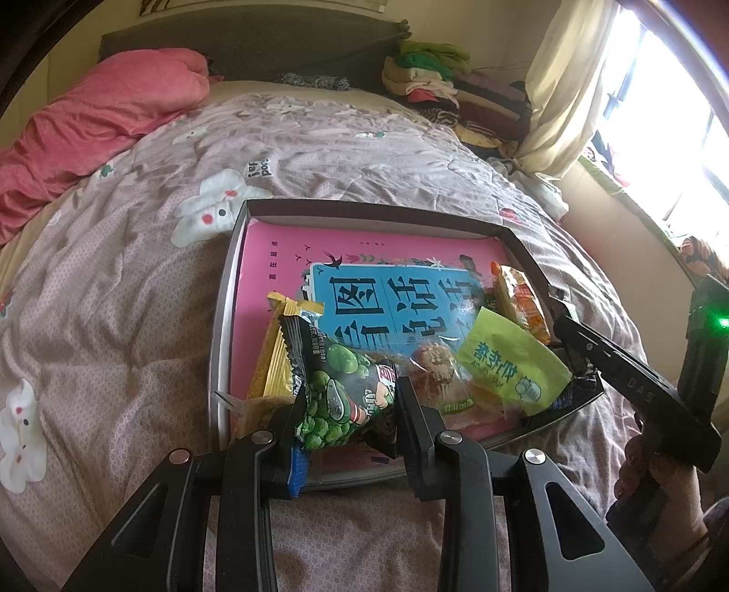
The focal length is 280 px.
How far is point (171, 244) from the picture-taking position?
20.0cm

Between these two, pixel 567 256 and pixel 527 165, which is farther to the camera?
pixel 527 165

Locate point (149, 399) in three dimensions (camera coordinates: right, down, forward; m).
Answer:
(-0.121, 0.051, 0.124)

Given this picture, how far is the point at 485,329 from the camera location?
0.575ft

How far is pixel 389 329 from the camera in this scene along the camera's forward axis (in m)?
0.208

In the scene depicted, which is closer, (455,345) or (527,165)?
(455,345)

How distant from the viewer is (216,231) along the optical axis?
0.227 m

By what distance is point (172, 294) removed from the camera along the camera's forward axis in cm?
17.4

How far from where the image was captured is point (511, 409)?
0.156 m

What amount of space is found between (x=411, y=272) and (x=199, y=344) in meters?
0.185

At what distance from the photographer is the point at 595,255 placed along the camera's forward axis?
1188mm

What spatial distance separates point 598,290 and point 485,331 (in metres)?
0.370

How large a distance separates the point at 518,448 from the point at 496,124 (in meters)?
1.886

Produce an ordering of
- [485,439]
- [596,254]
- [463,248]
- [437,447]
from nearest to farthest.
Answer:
[437,447] < [485,439] < [463,248] < [596,254]

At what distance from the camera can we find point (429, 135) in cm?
72.7

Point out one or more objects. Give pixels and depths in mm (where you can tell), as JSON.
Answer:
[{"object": "clear-wrapped brown snack", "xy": [438, 368]}, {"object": "orange packet", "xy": [519, 300], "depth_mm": 222}, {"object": "shallow dark box", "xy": [365, 208], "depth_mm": 264}, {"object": "lilac patterned quilt", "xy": [136, 319], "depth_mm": 157}, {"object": "gold packet", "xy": [273, 359], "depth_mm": 151}, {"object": "curtain", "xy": [561, 90]}]

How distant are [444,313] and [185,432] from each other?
20.8 centimetres

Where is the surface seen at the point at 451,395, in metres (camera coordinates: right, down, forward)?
(0.053, 0.048, 0.151)
